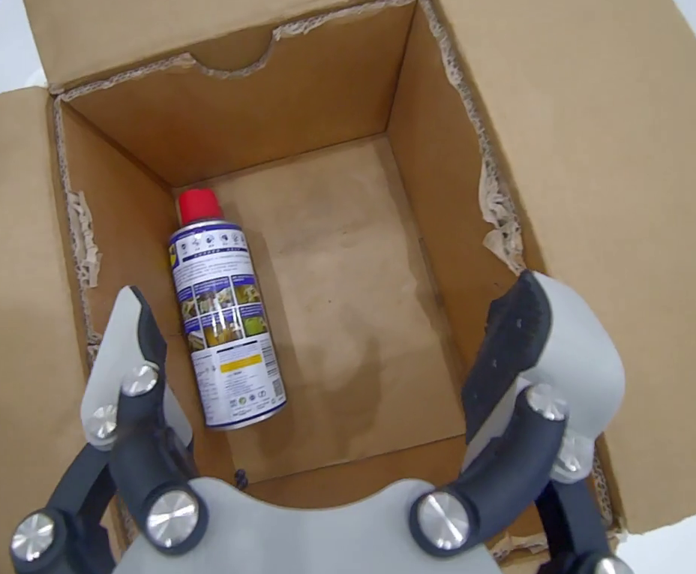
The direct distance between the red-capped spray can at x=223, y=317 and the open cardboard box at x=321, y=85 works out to 7.3 inches.
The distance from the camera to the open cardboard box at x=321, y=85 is 10.0 inches.
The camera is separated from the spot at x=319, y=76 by 9.6 inches.
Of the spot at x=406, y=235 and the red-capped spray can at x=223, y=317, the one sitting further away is the spot at x=406, y=235.
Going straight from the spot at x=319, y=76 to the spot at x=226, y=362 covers 8.5 inches.
